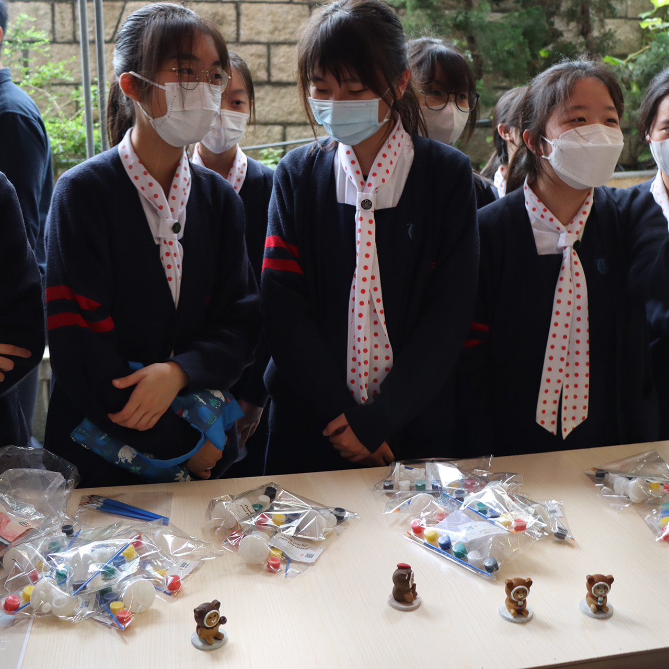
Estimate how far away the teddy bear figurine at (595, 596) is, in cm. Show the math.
Edge pixels: (597, 574), (597, 618)
True size ≈ 6.3 cm
Size in the image = 618 - 574 = 44 px
Focal length ≈ 700 px
Distance from the camera = focal length · true size / size in the image = 700 · 6.3 / 44 = 100.2 cm
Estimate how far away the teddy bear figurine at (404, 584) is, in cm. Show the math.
Edge pixels: (404, 563), (404, 611)
True size ≈ 7.0 cm
Size in the image = 611 - 563 = 48 px
Distance from the camera = focal length · true size / size in the image = 700 · 7.0 / 48 = 102.1 cm
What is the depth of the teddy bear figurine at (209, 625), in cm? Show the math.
Edge pixels: (211, 601), (209, 650)
True size ≈ 6.5 cm
Size in the image = √((211 - 209)² + (650 - 601)²) = 49 px
Distance from the camera = focal length · true size / size in the image = 700 · 6.5 / 49 = 92.9 cm
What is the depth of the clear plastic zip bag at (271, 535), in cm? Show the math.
Edge pixels: (208, 502), (329, 545)
True size ≈ 22.1 cm
Size in the image = √((329 - 208)² + (545 - 502)²) = 128 px
Distance from the camera = focal length · true size / size in the image = 700 · 22.1 / 128 = 120.9 cm
